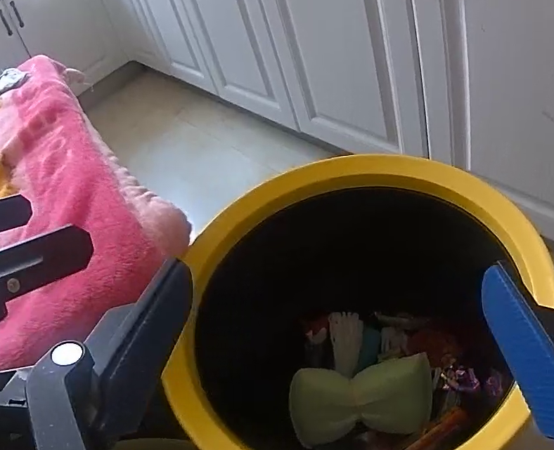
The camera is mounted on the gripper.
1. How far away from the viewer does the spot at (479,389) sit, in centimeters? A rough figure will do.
36cm.
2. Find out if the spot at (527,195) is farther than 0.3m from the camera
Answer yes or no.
Yes.
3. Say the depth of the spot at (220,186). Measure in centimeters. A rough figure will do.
122cm.
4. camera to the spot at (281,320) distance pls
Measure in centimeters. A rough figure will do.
43cm.
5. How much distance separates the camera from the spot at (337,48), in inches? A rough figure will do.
30in.
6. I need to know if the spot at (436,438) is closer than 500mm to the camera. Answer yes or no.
Yes.
